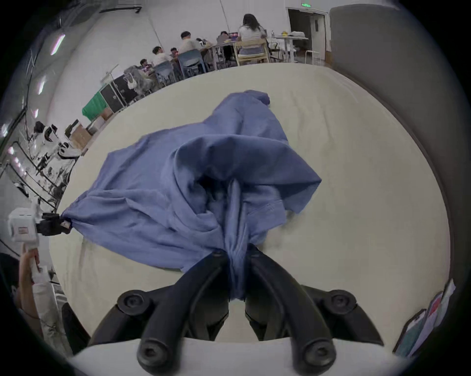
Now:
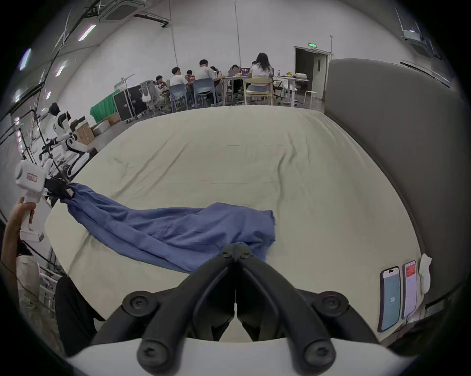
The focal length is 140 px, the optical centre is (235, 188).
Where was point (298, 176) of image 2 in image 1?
[313, 164]
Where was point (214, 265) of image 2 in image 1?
on the gripper
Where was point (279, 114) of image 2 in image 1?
[276, 70]
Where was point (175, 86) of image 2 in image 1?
[159, 65]
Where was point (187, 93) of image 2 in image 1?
[174, 69]
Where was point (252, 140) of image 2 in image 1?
hidden
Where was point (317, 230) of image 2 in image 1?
[341, 284]
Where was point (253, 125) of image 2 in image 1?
[239, 87]
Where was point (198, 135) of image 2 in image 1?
[166, 114]
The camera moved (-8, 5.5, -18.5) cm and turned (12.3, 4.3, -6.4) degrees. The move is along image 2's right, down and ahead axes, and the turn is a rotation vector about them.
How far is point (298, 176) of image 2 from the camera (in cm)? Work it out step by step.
In image 1: (313, 164)
Lens distortion: too large to triangulate
Estimated depth: about 40.3 cm
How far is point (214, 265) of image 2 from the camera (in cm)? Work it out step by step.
In image 1: it moves with the camera, so can't triangulate
Estimated depth: about 8.2 cm
